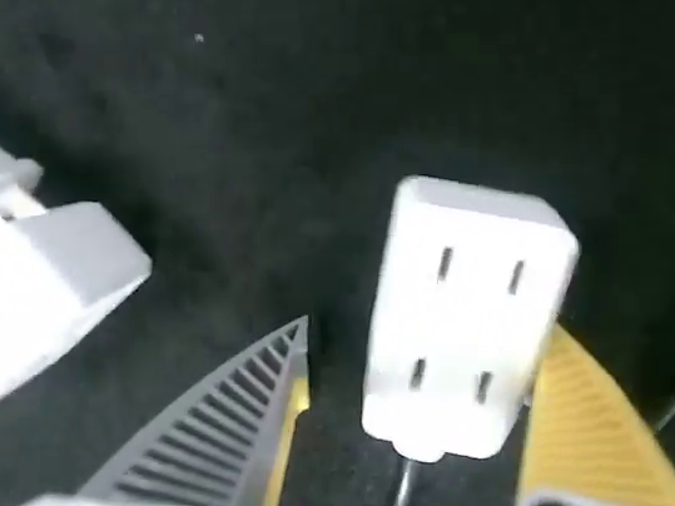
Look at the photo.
point-to-point distance point (377, 109)–the white outlet block at (471, 306) = 4.5 cm
point-to-point distance point (257, 303)–point (234, 83) = 4.8 cm
point-to-point distance point (331, 262)–point (148, 189) = 4.3 cm
